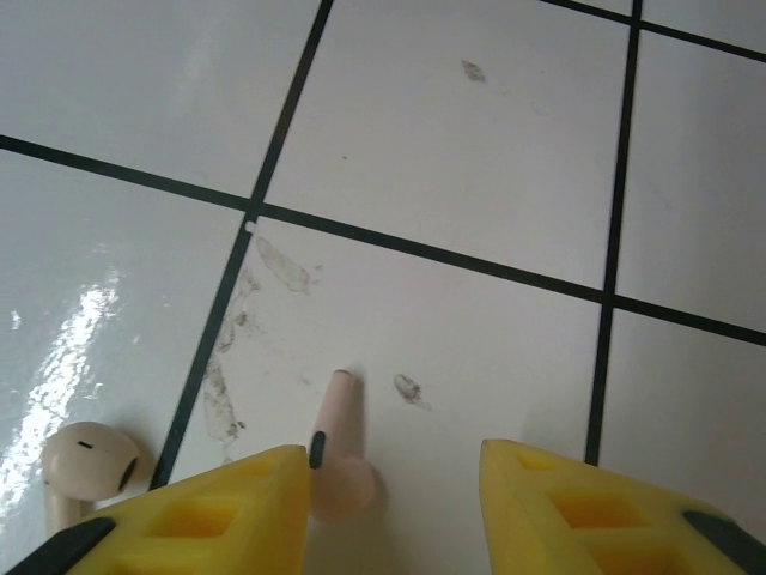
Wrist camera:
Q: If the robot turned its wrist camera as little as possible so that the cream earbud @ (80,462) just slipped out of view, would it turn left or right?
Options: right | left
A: right
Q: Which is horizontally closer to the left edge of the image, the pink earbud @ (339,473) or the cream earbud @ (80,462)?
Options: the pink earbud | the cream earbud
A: the cream earbud
